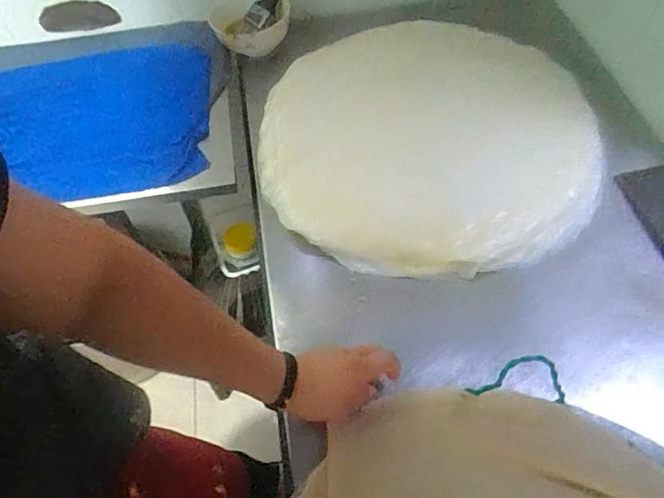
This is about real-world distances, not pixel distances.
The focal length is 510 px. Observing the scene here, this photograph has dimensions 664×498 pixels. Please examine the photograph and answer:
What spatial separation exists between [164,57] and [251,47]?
0.149 metres

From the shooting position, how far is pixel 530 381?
21.81 inches

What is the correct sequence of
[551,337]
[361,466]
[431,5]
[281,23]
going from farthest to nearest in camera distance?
[431,5] → [281,23] → [551,337] → [361,466]

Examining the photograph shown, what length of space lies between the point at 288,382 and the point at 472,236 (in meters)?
0.304

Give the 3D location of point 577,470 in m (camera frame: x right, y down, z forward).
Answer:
(0.238, 0.215, 0.486)

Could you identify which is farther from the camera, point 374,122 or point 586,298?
point 374,122

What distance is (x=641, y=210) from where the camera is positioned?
0.678m

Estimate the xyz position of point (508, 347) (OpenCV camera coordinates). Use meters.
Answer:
(0.205, 0.114, 0.586)

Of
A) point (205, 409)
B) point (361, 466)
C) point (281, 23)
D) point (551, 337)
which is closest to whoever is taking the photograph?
point (361, 466)

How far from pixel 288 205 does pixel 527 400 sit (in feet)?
1.244

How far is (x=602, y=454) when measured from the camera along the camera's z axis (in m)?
0.492

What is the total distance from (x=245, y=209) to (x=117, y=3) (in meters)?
0.425

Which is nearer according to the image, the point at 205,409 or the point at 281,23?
the point at 281,23

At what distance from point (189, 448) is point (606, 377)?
1.677 ft

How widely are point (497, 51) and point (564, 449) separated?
1.965 ft

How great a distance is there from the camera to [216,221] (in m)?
1.091

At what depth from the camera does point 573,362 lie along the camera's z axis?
57.1 cm

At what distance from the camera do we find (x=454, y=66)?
0.805 meters

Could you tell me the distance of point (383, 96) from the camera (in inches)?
31.35

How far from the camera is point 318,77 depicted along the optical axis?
0.819 metres

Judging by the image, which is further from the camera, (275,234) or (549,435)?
(275,234)

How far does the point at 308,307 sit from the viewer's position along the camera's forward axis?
24.93 inches

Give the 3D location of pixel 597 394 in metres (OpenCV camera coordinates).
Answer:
(0.288, 0.158, 0.546)
